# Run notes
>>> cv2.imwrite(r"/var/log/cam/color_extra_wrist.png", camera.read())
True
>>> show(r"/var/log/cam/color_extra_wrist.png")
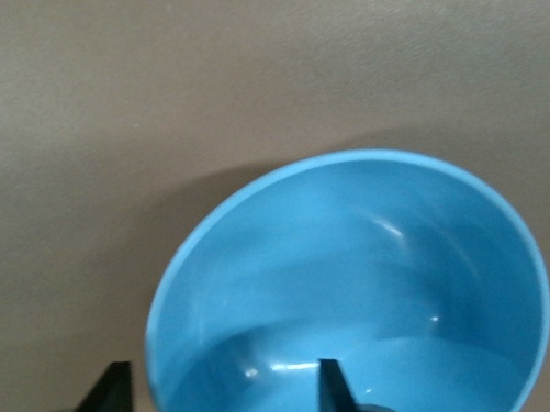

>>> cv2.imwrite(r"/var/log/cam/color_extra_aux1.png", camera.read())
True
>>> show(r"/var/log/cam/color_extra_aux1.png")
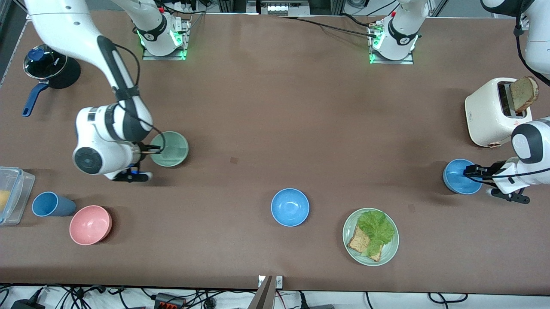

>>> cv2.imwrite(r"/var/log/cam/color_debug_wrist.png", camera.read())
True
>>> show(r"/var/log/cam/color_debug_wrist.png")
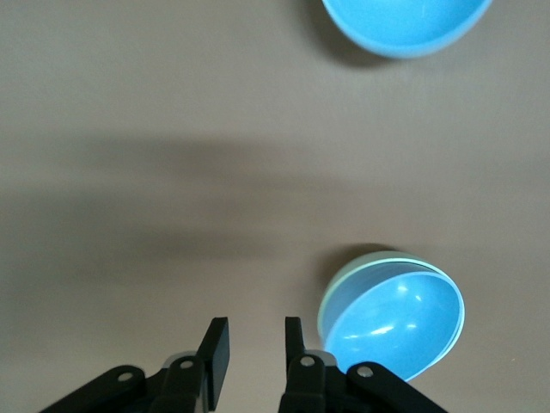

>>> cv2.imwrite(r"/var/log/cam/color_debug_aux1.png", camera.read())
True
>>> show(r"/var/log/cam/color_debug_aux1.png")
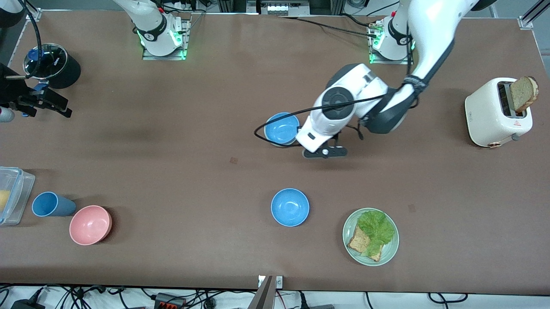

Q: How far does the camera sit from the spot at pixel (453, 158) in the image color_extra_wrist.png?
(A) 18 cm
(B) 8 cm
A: A
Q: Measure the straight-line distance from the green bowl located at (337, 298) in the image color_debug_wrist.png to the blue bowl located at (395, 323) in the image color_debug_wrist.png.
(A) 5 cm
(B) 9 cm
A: B
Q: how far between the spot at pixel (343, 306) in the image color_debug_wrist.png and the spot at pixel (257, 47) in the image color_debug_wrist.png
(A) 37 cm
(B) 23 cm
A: B
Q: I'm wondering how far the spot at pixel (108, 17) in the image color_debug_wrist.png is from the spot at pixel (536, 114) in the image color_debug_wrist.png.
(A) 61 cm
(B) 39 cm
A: B
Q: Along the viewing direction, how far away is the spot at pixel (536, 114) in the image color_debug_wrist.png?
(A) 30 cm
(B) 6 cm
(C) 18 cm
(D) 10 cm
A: A
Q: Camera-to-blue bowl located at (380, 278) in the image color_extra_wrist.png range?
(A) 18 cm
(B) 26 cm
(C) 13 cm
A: A
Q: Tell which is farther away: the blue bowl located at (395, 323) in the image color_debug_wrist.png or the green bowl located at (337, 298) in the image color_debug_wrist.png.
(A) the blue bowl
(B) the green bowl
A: A
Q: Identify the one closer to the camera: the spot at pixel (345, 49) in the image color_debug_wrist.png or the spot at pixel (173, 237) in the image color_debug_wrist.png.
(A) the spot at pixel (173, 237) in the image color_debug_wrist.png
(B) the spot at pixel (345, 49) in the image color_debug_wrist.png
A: B
